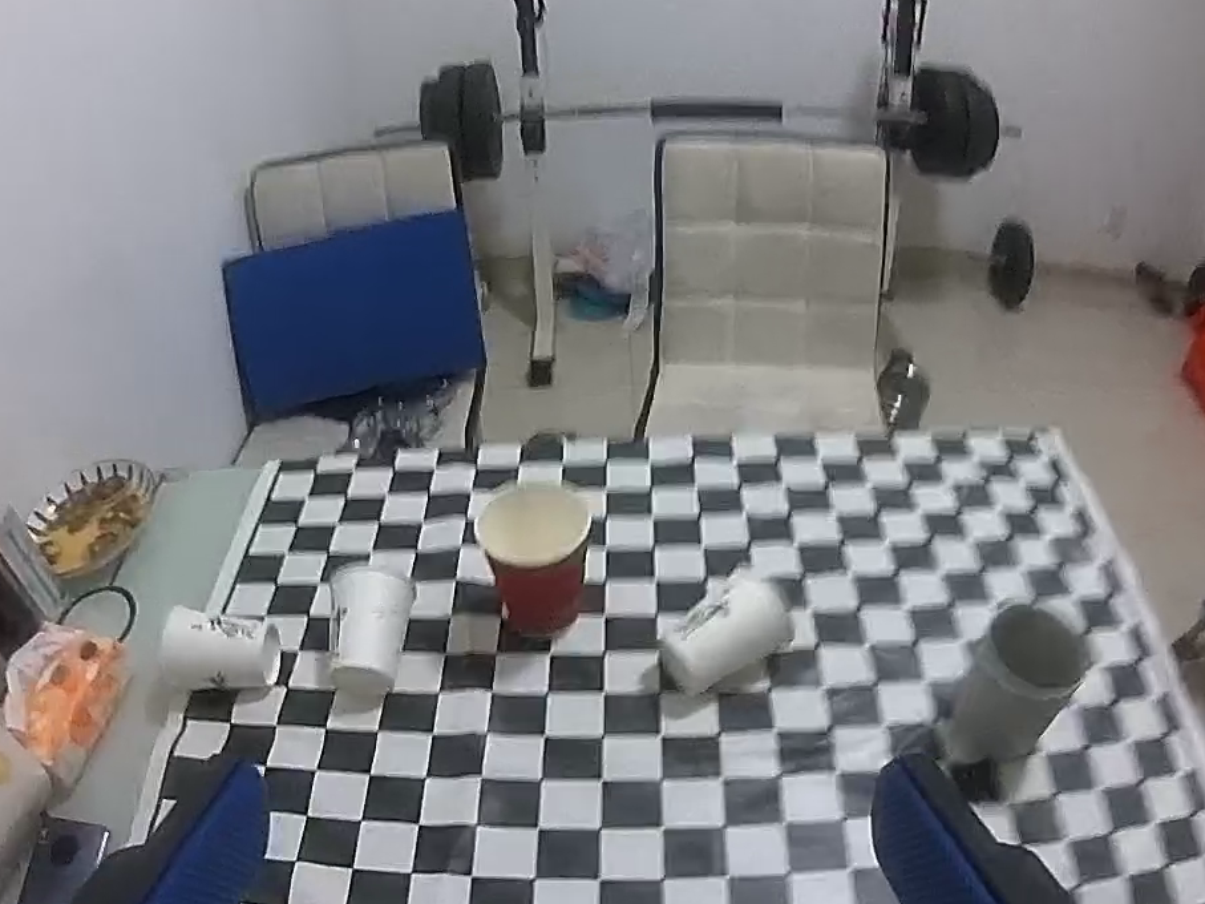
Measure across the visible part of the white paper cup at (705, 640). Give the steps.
Real size ≈ 10.1 cm
Opposite edges: (663, 665), (781, 598)
Apparent size = √((781 - 663)² + (665 - 598)²) = 136 px
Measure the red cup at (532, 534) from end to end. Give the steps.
Real size ≈ 11.9 cm
Opposite edges: (521, 632), (538, 482)
Apparent size = √((538 - 521)² + (632 - 482)²) = 151 px
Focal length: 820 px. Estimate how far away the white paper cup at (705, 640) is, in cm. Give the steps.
Depth = focal length · real size / apparent size = 820 · 10.1 / 136 = 60.9 cm
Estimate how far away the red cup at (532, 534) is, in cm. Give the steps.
Depth = focal length · real size / apparent size = 820 · 11.9 / 151 = 64.6 cm
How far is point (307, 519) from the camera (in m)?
0.783
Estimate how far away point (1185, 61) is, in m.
1.790
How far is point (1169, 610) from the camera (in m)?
1.442
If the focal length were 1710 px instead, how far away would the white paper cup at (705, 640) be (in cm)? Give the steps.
Depth = focal length · real size / apparent size = 1710 · 10.1 / 136 = 127.0 cm
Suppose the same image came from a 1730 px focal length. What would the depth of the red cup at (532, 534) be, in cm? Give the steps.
Depth = focal length · real size / apparent size = 1730 · 11.9 / 151 = 136.3 cm
